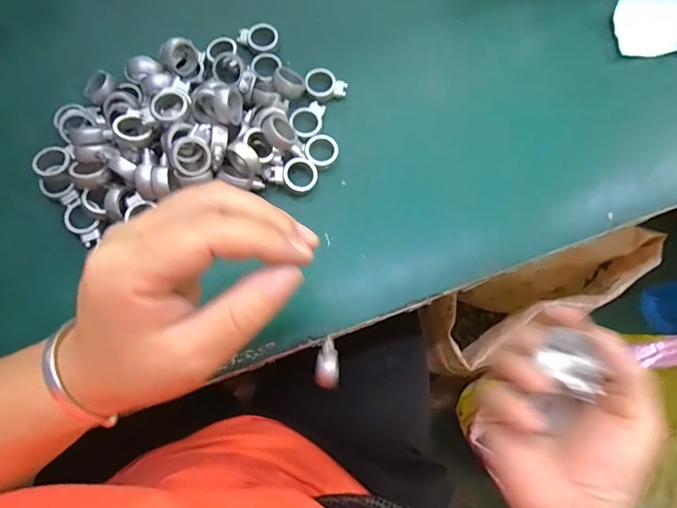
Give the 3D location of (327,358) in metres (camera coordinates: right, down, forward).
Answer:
(-0.007, 0.071, 0.282)

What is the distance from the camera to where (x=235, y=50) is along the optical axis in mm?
333

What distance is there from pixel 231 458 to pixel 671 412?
0.68m

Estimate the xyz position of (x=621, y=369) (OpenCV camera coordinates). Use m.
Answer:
(0.150, 0.061, 0.220)

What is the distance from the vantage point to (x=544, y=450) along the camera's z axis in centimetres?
23.5

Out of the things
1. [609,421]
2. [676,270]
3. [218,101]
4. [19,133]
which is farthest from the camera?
[676,270]

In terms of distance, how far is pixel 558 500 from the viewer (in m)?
0.22

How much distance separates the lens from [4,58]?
0.37m

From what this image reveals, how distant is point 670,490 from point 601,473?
48.0 cm

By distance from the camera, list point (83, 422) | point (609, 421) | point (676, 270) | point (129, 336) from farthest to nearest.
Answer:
point (676, 270)
point (609, 421)
point (83, 422)
point (129, 336)

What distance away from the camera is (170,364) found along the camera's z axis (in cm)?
15.9

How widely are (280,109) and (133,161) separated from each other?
4.39 inches

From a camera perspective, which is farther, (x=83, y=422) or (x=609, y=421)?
(x=609, y=421)

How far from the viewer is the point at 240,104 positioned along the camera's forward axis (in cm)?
31.3

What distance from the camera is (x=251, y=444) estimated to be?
339mm

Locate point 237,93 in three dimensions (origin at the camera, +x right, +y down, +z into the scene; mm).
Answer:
(-75, -119, 309)

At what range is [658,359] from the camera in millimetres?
434

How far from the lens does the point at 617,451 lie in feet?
0.70

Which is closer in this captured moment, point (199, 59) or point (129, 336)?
point (129, 336)

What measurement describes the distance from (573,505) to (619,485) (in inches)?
1.01

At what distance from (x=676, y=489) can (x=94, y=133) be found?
756 millimetres

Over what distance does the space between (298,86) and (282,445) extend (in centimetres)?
29.1

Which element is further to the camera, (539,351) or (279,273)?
(539,351)
